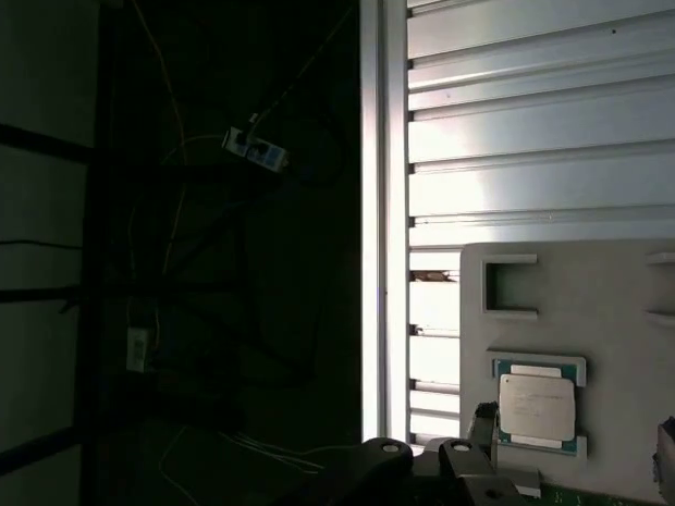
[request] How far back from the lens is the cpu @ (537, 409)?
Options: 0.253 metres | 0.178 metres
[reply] 0.253 metres
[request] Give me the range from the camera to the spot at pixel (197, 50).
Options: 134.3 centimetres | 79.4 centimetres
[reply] 134.3 centimetres
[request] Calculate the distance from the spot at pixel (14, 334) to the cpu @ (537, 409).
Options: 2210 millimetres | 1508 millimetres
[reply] 1508 millimetres
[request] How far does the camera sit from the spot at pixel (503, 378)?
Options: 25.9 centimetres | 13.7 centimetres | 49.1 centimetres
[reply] 25.9 centimetres
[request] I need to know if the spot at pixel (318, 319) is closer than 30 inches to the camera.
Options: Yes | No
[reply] No
